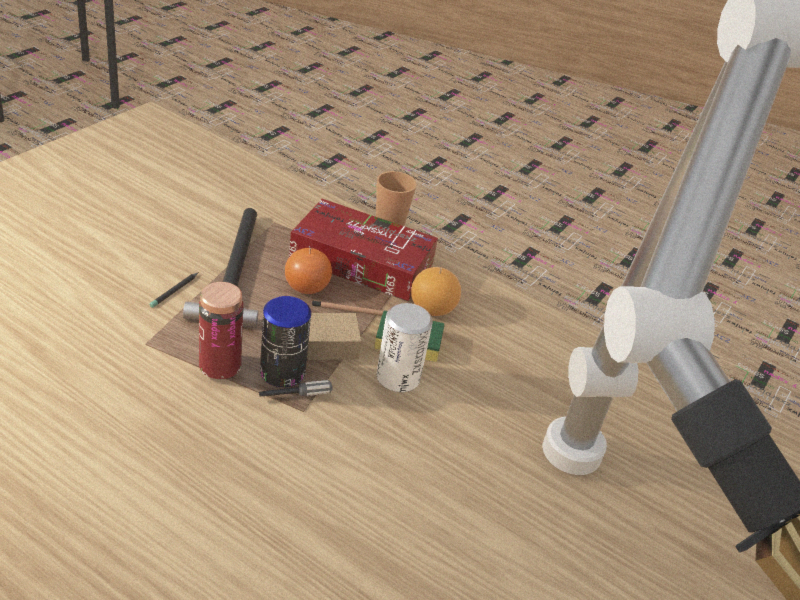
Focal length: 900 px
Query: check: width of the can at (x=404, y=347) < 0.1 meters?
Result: Yes.
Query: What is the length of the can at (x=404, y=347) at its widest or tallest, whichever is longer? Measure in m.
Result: Maybe 0.13 meters.
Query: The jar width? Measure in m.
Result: I'd put it at 0.06 meters.
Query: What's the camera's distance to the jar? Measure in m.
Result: About 1.21 meters.
